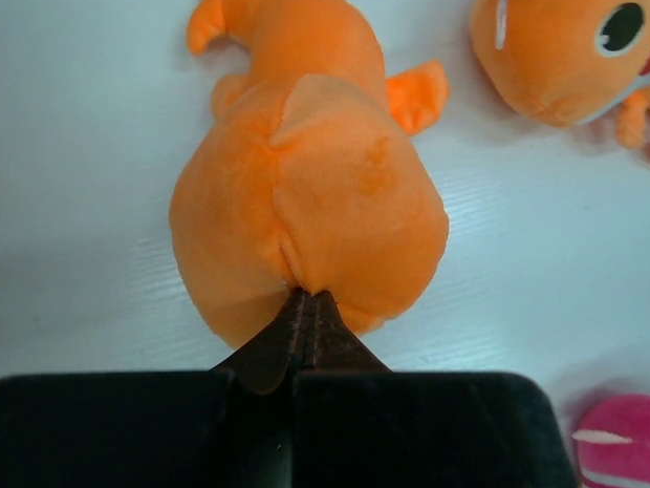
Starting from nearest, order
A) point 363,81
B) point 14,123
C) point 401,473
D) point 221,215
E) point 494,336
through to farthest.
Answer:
point 401,473 → point 221,215 → point 363,81 → point 14,123 → point 494,336

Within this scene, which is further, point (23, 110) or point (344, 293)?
point (23, 110)

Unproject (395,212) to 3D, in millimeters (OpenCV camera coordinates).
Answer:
(25, -11, 146)

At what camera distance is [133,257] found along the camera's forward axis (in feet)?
0.777

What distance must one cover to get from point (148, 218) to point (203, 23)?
0.112m

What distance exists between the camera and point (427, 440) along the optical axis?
0.030 metres

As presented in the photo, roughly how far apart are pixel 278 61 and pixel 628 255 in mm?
286

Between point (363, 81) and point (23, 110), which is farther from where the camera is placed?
point (23, 110)

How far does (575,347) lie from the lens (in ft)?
0.949

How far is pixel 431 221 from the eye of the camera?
154 millimetres

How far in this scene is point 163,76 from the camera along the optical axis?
0.241 m

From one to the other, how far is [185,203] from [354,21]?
116 mm

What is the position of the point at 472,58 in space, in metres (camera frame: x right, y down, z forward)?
(0.099, -0.125, 0.276)

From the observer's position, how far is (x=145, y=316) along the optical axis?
238 millimetres

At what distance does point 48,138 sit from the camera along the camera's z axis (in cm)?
22.9

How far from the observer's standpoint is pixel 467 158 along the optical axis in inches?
10.83

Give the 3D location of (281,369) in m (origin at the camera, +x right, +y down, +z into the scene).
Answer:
(-0.008, 0.024, 0.077)

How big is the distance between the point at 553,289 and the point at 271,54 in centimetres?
24.2

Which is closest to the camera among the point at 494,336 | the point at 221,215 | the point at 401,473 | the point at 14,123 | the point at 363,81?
the point at 401,473

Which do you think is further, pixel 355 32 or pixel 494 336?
pixel 494 336

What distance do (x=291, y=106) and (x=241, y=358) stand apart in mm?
95

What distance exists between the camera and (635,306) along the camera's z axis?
0.299m

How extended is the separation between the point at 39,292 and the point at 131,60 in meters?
0.142
